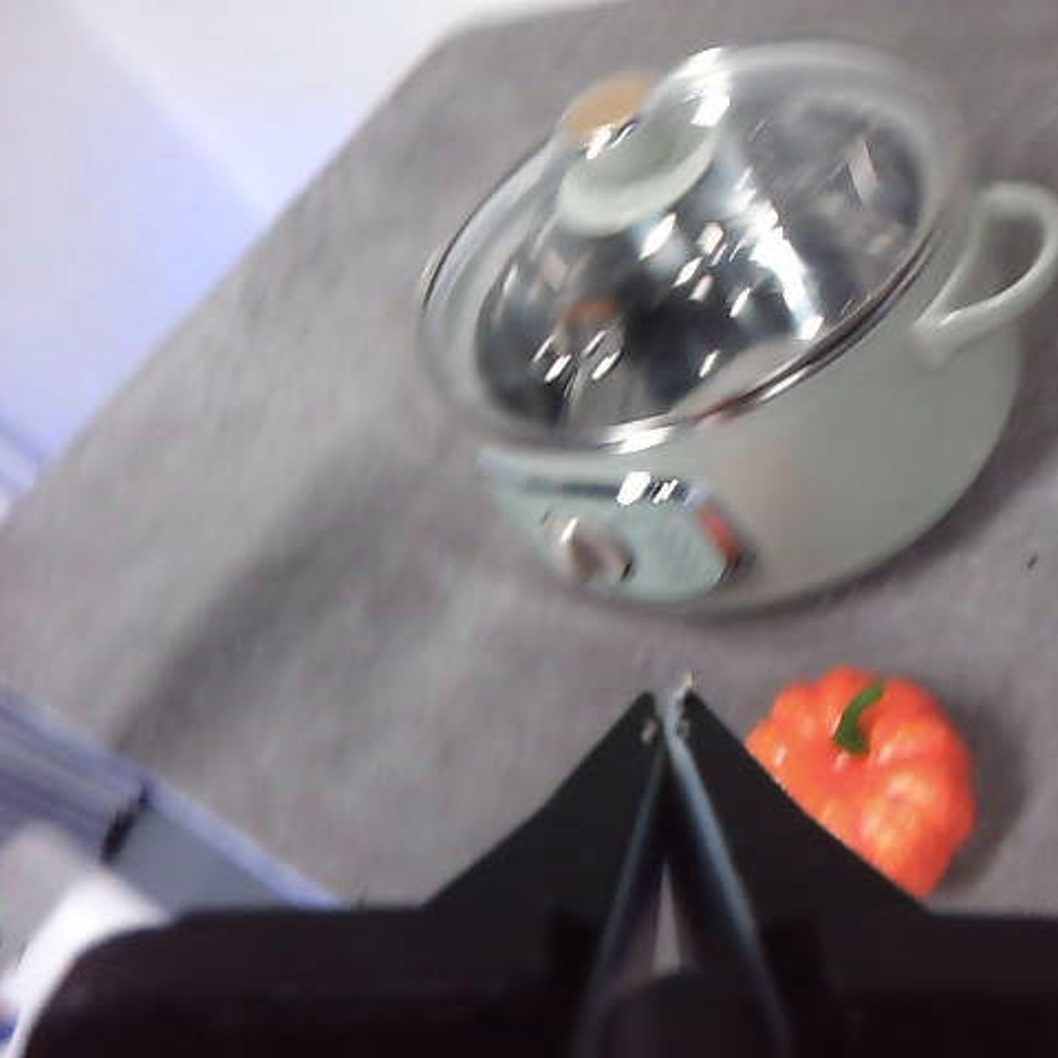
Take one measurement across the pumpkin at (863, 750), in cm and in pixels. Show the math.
Physical size ≈ 7.9 cm
Opposite edges: (786, 688), (970, 835)
Apparent size = √((970 - 786)² + (835 - 688)²) = 236 px
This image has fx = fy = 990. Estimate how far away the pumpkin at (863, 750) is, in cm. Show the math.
Distance = focal length × physical size / apparent size = 990 × 7.9 / 236 = 33.1 cm
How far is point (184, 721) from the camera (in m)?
0.564
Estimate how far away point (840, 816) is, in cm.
32.9
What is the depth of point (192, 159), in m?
1.424
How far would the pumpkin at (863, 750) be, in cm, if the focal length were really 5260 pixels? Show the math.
Distance = focal length × physical size / apparent size = 5260 × 7.9 / 236 = 176.1 cm
